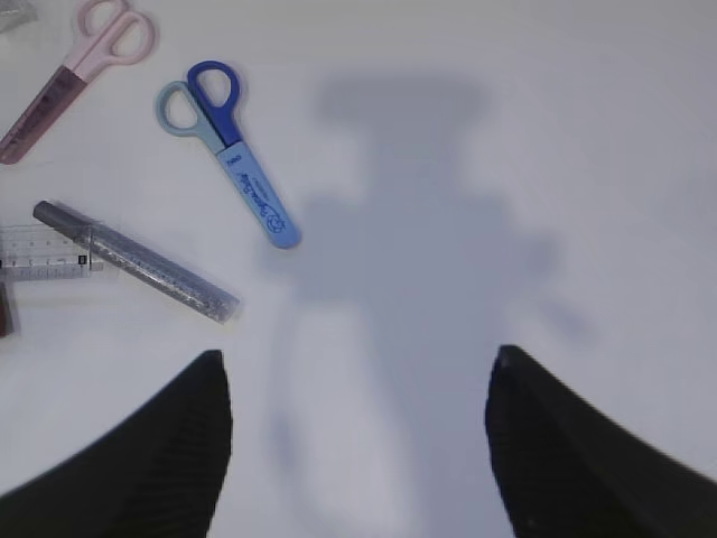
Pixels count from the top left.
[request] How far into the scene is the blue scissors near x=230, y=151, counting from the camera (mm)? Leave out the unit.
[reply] 320
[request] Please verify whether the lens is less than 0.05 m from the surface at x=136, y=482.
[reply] No.
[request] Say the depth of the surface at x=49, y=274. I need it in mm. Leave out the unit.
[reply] 319
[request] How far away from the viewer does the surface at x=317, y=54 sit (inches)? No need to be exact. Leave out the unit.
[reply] 13
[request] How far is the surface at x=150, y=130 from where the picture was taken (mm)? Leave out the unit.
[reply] 334
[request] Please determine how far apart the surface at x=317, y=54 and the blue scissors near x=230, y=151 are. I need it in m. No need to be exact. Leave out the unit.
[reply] 0.08
